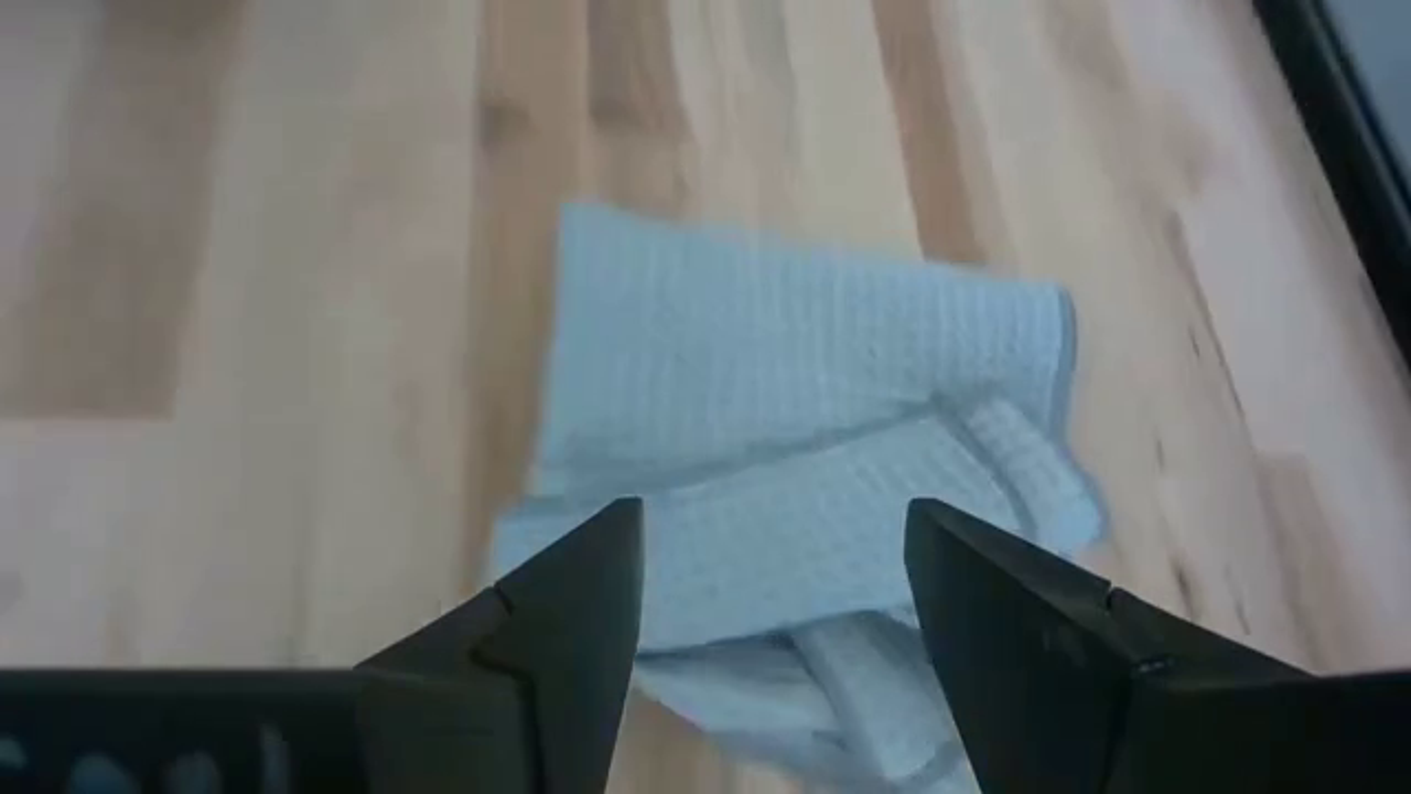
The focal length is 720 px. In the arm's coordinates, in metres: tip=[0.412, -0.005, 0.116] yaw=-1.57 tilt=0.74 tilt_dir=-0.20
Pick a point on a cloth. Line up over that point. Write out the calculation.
Cloth: pixel (794, 497)
Where the gripper would land: (673, 594)
Gap right in the image: about 0.039 m
Gap up in the image: about 0.032 m
Image right, in the arm's axes = (cos(yaw), sin(yaw)) = (cos(-1.57), sin(-1.57)) = (0.001, -1.000)
Image up, in the arm's axes = (-sin(yaw), cos(yaw)) = (1.000, 0.001)
Move = gap right * image right + gap up * image up = 0.039 * (0.001, -1.000) + 0.032 * (1.000, 0.001) = (0.032, -0.039) m
New position = tip + move = (0.412, -0.005) + (0.032, -0.039) = (0.444, -0.044) m
Length of the move = sqrt(0.032^2 + (-0.039)^2) = 0.050 m
Already lined up (within 0.02 m)? 0.050 >= 0.02, so no
